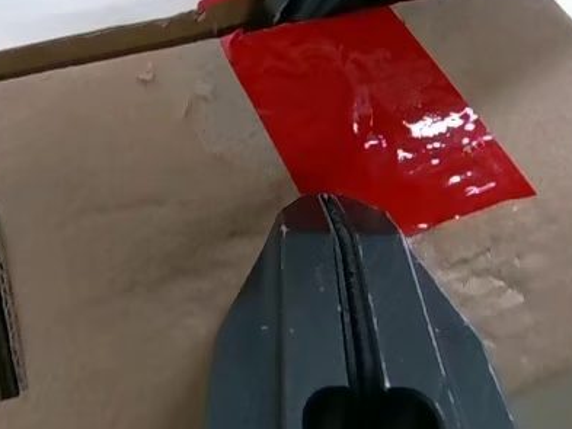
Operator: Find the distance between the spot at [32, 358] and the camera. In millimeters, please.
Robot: 90 mm.
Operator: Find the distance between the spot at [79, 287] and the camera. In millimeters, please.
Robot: 98 mm.
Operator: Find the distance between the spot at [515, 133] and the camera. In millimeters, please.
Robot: 127 mm.
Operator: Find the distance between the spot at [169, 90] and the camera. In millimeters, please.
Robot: 124 mm.
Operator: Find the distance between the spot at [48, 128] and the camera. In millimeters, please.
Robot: 114 mm.
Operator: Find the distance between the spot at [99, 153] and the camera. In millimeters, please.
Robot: 113 mm.
